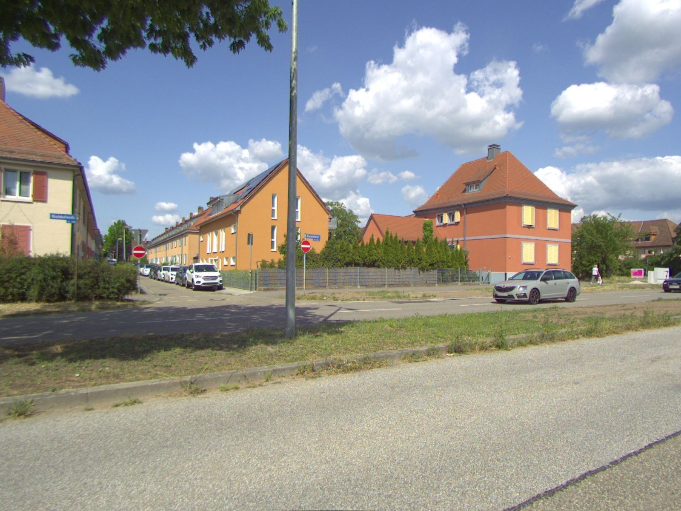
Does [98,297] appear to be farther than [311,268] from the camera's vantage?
No

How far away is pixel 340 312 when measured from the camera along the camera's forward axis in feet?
42.0

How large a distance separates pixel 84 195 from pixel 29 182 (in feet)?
37.3

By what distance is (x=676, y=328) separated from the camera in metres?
9.47

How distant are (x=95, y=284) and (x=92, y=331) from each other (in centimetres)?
807

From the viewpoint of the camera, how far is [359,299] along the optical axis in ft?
57.5

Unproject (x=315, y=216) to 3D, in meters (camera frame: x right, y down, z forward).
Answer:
(-2.49, -3.63, 41.07)

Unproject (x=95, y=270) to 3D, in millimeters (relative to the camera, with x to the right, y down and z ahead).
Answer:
(-9234, 539, 15680)

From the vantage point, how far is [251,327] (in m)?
8.44

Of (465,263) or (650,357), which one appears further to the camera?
(465,263)

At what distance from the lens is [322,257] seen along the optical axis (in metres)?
25.8

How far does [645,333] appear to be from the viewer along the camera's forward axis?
877 centimetres

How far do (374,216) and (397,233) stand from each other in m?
2.40

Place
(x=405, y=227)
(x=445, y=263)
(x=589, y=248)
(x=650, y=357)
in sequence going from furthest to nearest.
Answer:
(x=589, y=248) → (x=405, y=227) → (x=445, y=263) → (x=650, y=357)

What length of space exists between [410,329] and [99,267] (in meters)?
13.5

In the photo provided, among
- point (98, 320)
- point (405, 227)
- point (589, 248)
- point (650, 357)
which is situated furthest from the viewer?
point (589, 248)

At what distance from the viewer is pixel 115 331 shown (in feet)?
27.6

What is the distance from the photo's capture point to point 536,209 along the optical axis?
33279 millimetres

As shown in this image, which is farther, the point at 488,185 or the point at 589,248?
the point at 589,248

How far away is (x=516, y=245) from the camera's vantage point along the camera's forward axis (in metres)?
32.0

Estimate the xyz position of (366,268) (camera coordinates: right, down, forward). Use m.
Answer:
(1.70, 0.80, 27.05)

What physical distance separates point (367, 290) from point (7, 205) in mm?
18131

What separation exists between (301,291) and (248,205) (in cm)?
2001
